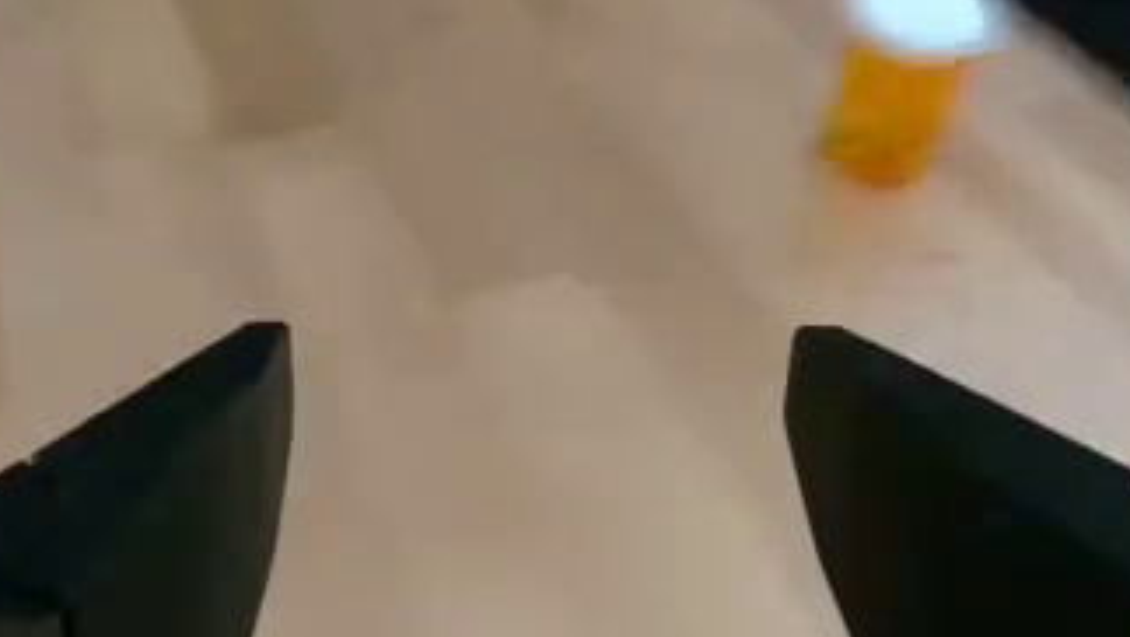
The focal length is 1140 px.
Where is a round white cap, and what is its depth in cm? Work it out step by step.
Pixel: (921, 1)
Endpoints: (848, 10), (1002, 10)
Apparent size = 1002 − 848 = 154 px
True size ≈ 4.9 cm
Distance = focal length × true size / apparent size = 1140 × 4.9 / 154 = 36.3 cm
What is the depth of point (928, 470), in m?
0.080
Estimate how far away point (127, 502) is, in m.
0.069
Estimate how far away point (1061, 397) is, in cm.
33.6
